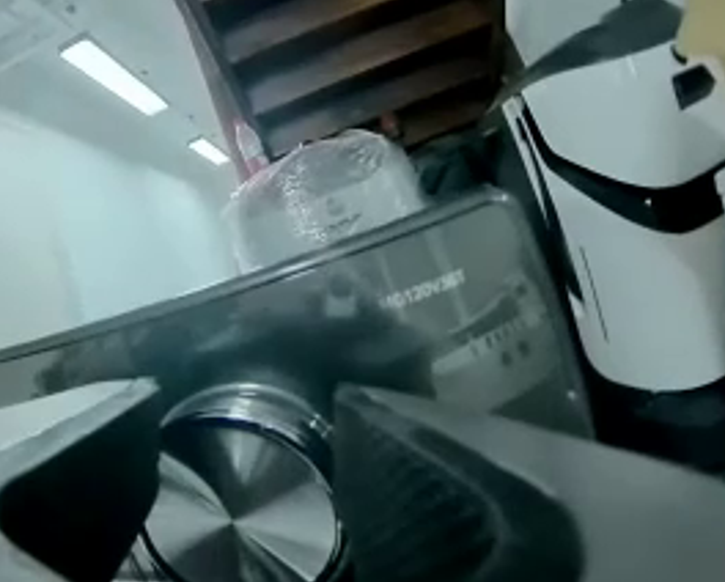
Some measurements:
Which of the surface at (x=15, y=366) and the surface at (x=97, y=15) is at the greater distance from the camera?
The surface at (x=97, y=15).
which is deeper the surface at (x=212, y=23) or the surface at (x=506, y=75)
The surface at (x=506, y=75).
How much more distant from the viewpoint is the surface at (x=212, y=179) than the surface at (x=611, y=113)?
4.0 m.
